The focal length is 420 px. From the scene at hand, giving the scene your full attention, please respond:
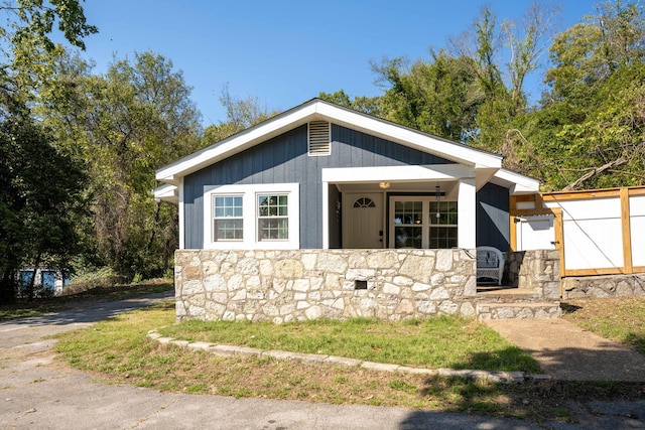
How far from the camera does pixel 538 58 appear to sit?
25219 mm

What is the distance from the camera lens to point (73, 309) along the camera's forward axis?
37.3 ft

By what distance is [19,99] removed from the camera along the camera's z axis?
41.9 feet

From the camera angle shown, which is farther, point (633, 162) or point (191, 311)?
point (633, 162)

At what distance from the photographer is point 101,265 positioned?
20.2 meters

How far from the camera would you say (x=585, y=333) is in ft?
19.7

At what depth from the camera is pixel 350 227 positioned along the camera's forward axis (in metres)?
11.4

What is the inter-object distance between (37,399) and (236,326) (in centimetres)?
324

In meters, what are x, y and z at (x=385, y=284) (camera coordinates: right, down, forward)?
(1.13, 1.25, 7.53)

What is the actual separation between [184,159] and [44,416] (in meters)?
5.11

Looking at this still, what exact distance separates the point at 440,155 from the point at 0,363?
778 cm

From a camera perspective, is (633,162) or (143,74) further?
(143,74)

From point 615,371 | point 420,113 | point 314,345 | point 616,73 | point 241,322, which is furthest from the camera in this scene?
point 420,113

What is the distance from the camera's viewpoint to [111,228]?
2075 cm

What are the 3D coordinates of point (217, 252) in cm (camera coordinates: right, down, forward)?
(-201, 71, 799)

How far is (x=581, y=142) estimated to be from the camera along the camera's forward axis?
1306 centimetres

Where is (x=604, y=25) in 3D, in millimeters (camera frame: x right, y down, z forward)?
(14553, -9789, 21625)

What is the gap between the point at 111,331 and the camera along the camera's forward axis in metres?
7.88

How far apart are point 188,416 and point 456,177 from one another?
5.88 m

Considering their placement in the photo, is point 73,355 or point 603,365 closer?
point 603,365

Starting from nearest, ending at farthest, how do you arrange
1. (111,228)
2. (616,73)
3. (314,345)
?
(314,345), (616,73), (111,228)

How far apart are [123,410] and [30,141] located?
37.3 feet

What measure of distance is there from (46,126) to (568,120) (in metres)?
20.1
